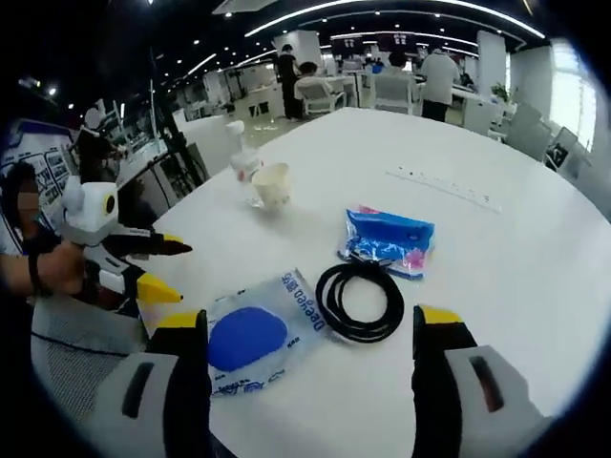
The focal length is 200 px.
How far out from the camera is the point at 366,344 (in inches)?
7.52

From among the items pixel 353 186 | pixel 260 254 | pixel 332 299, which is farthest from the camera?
pixel 353 186

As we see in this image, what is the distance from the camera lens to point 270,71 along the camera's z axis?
3.99 meters

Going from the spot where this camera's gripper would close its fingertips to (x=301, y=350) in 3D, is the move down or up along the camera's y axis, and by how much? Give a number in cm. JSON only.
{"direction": "down", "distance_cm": 8.2}

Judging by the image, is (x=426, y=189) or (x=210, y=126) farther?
(x=210, y=126)

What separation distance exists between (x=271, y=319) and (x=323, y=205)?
226 millimetres

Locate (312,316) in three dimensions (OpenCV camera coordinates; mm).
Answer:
(5, 102, 214)

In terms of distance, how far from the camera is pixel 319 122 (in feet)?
2.59

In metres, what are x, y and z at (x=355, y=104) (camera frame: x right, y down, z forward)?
(0.833, -2.152, 3.031)

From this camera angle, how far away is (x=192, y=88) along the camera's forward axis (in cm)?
378.6

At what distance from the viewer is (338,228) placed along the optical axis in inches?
12.88

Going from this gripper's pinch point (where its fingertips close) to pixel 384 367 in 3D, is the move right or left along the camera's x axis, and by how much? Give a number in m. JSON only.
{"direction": "right", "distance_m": 0.070}

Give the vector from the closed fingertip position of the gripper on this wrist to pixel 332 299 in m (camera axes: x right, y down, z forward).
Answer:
(0.017, 0.028, 0.094)

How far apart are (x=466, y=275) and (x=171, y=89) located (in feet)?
20.23

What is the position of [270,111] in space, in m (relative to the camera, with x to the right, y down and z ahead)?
(-0.851, -2.615, 3.998)

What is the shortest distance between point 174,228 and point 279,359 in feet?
1.29

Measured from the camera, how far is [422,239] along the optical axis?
0.798ft

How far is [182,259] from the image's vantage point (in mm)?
333

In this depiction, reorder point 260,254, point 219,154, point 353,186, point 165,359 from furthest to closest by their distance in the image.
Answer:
1. point 219,154
2. point 353,186
3. point 260,254
4. point 165,359

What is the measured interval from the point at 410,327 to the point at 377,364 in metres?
0.06

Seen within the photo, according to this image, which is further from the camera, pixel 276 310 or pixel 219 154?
pixel 219 154

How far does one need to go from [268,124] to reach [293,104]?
2.840 feet

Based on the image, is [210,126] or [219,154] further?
[219,154]

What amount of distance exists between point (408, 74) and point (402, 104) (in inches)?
14.86

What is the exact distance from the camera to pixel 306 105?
98.55 inches

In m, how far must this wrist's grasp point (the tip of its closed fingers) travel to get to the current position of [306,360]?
0.11

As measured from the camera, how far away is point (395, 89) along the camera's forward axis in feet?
5.41
